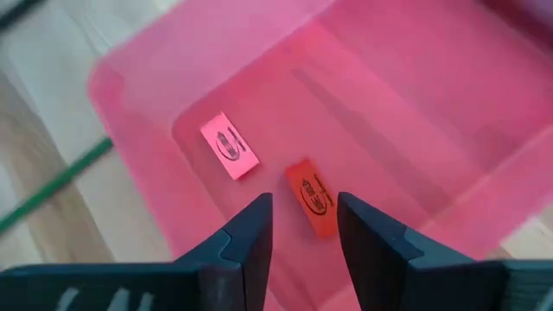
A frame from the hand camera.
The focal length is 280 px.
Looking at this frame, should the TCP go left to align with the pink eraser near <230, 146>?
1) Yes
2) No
1) Yes
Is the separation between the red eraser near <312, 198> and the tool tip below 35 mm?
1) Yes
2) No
2) No
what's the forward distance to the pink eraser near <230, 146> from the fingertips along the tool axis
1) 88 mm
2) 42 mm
1) 88 mm
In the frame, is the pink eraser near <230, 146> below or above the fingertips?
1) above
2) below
1) above
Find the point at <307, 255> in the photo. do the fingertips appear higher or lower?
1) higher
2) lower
1) higher
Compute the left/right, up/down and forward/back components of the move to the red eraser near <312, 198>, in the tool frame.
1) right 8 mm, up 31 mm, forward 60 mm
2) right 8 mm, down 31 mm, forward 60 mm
2) right 8 mm, down 31 mm, forward 60 mm
